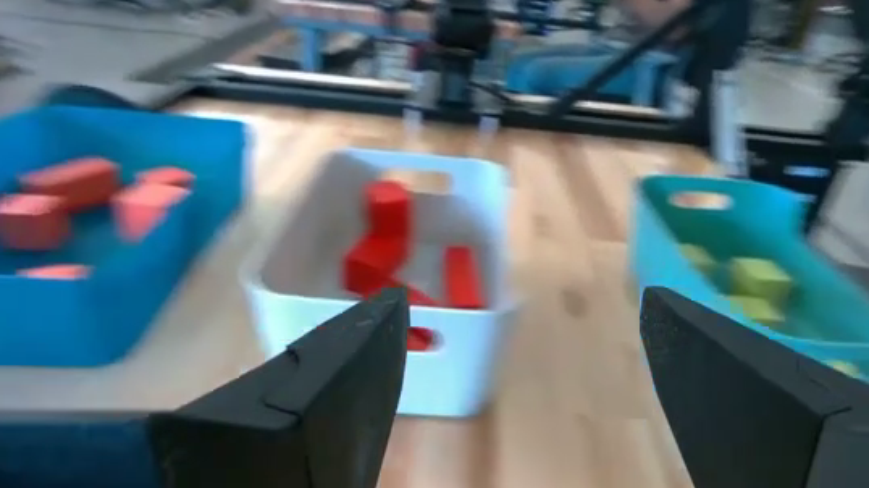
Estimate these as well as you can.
Quick check: width of the red block at [390, 202]?
Approx. 3.1 cm.
